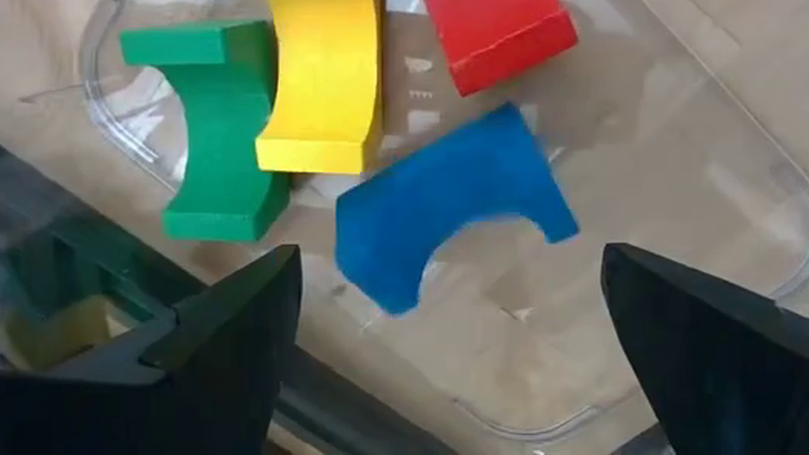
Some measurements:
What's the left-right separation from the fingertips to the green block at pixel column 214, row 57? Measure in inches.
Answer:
Roughly 2.3 inches to the left.
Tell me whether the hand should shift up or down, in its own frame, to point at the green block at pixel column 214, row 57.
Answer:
For pointing at the green block at pixel column 214, row 57, the required vertical shift in the end effector's frame is up.
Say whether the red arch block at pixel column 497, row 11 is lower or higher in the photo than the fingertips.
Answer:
In the photo, the red arch block at pixel column 497, row 11 appears higher than the fingertips.
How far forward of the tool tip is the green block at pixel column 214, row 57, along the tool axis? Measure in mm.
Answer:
Estimated 36 millimeters.
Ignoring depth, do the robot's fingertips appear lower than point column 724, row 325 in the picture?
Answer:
No.
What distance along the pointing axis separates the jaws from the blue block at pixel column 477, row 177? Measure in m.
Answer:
I'd say 0.032 meters.
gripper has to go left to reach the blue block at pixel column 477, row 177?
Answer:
no
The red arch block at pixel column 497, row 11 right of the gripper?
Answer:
yes
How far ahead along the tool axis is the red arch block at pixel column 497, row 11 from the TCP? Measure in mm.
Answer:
28 millimeters more.
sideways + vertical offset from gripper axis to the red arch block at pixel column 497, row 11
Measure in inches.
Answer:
Shift 0.5 inches to the right and 2.1 inches up.
